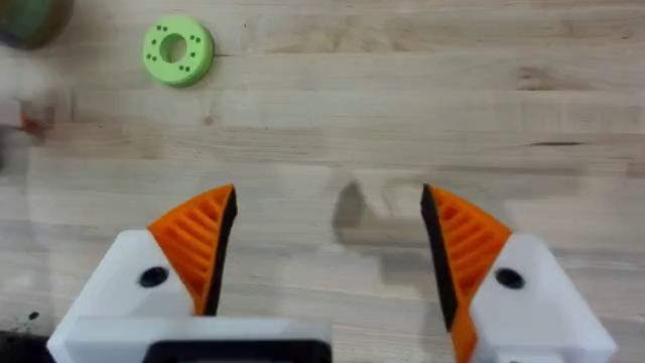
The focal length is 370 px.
What is the true 3D distance from pixel (x=338, y=140) to pixel (x=598, y=267)? I need it in centimeters. ~31.1 centimeters
Determine whether pixel (x=397, y=93) is located at a distance greater than 64 centimeters from the camera. (Y/N) N
Camera distance of pixel (x=21, y=41)? I need it in centimeters. ~49.0 centimeters
Quick sanity check: pixel (x=338, y=140) more than 90 centimeters out from the camera? (Y/N) N
the camera and pixel (x=439, y=71) less than 20 centimeters apart? (Y/N) N
